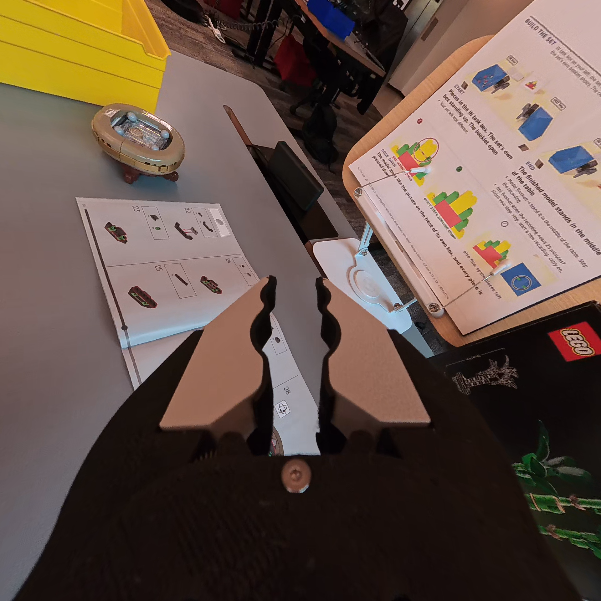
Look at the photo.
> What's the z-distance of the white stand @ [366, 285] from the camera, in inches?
Approximately 19.3 in.
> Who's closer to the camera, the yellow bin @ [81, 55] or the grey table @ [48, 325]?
The grey table.
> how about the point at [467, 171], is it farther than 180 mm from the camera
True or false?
True.
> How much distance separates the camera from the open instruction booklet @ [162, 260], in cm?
Approximately 31.0 cm.
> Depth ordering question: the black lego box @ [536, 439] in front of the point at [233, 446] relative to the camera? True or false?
False.
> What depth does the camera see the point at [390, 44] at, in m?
Approximately 2.184 m.
